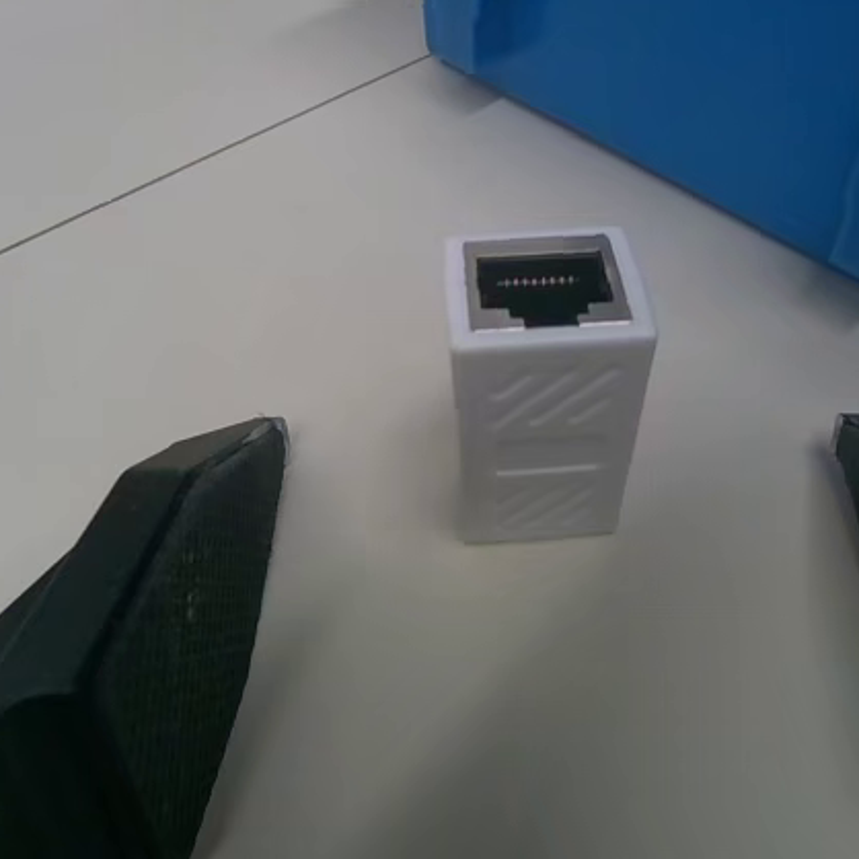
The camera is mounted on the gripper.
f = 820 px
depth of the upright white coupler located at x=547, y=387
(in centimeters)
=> About 8.2 cm
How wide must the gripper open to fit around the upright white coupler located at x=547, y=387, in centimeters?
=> About 1.9 cm
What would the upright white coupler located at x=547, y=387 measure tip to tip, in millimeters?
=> About 37 mm
